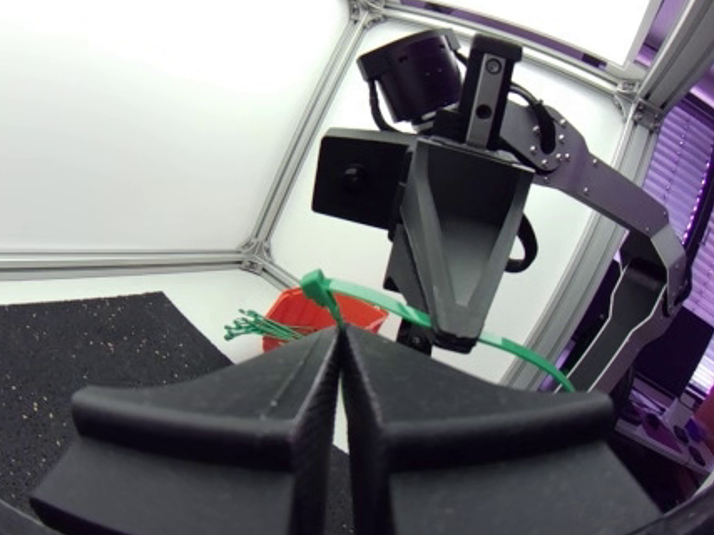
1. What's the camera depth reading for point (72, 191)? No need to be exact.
The depth is 50 cm.
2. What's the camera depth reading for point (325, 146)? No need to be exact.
The depth is 18 cm.
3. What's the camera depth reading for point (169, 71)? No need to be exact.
The depth is 54 cm.
